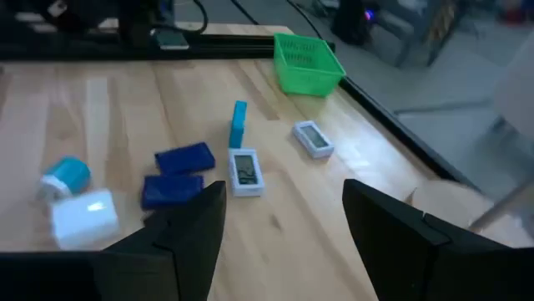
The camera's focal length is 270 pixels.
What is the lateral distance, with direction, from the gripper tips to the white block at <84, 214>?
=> About 16.3 cm to the left, I think.
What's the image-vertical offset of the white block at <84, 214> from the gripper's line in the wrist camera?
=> Nudge it 7.5 cm down.
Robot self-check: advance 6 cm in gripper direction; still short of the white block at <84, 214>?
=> Yes
